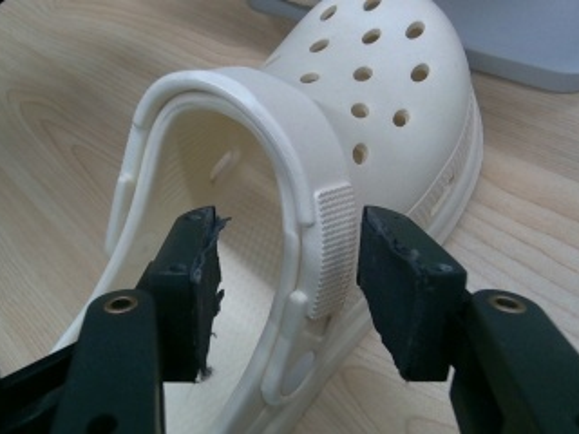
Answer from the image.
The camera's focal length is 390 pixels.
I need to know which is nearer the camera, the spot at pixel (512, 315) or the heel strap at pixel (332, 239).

the spot at pixel (512, 315)

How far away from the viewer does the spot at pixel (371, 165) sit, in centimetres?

13.4 centimetres

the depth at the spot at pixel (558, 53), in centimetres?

20.6 centimetres

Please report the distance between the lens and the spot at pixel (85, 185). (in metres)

0.249 metres

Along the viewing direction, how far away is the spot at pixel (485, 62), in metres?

0.218 metres

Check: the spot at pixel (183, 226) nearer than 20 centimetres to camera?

yes

